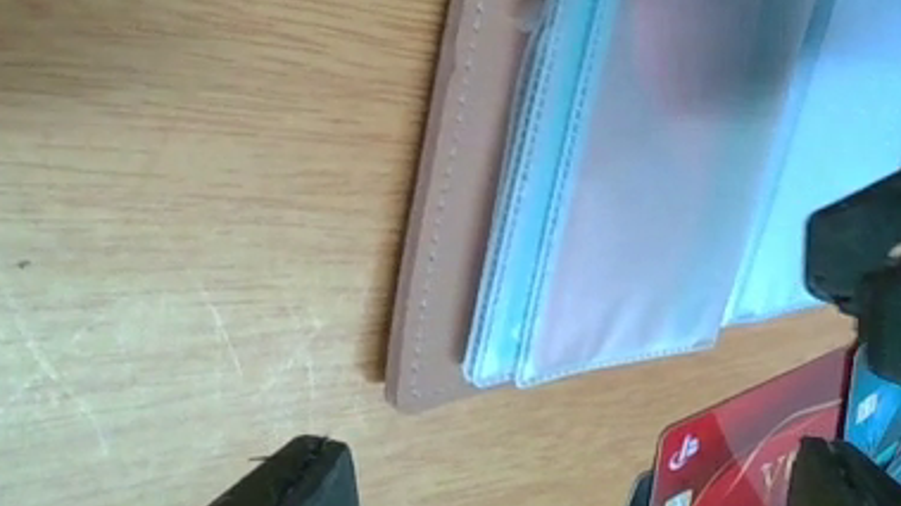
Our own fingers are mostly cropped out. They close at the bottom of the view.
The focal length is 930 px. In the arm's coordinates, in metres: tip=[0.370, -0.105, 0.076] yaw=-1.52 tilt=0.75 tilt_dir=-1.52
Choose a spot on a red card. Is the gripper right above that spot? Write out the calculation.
Red card: at (723, 464)
Going straight down, the gripper lands at: (277, 242)
Offset right in the picture ≈ 0.113 m
Offset up in the picture ≈ -0.114 m
Picture right, in the arm's axes = (cos(yaw), sin(yaw)) = (cos(-1.52), sin(-1.52)) = (0.051, -0.999)
Picture up, in the arm's axes = (-sin(yaw), cos(yaw)) = (0.999, 0.051)
Move = offset right × picture right + offset up × picture up = 0.113 × (0.051, -0.999) + (-0.114) × (0.999, 0.051) = (-0.108, -0.119) m
New position = tip + move = (0.370, -0.105) + (-0.108, -0.119) = (0.262, -0.224) m
Length of the move = √((-0.108)² + (-0.119)²) = 0.161 m
Lined up (within 0.02 m)? 0.161 ≥ 0.02, so no
